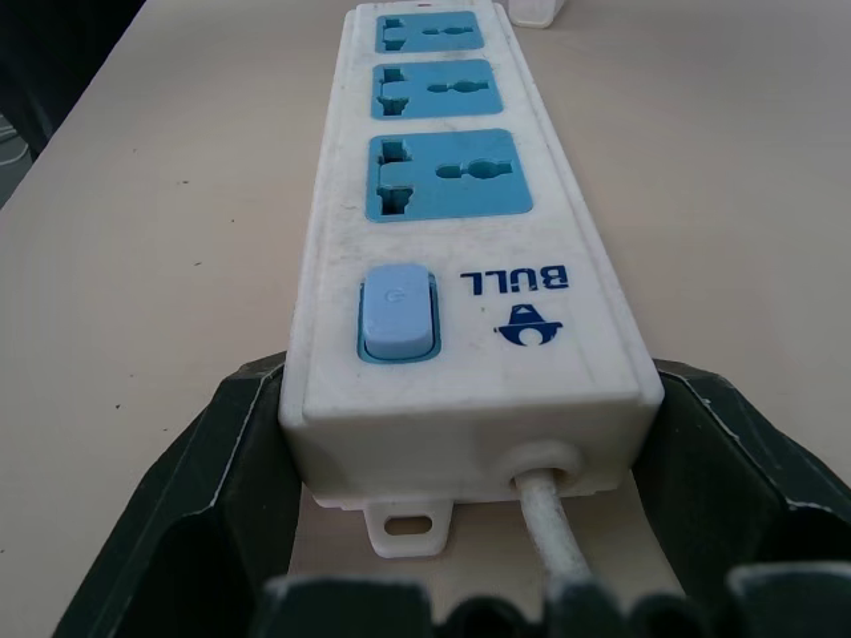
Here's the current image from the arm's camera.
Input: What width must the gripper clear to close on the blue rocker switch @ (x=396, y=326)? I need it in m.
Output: Around 0.011 metres
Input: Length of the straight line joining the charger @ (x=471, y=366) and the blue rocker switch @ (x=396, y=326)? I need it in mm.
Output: Around 12 millimetres
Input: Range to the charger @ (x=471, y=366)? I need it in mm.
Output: Around 76 millimetres
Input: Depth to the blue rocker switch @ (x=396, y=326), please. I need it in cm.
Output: Around 7.8 centimetres
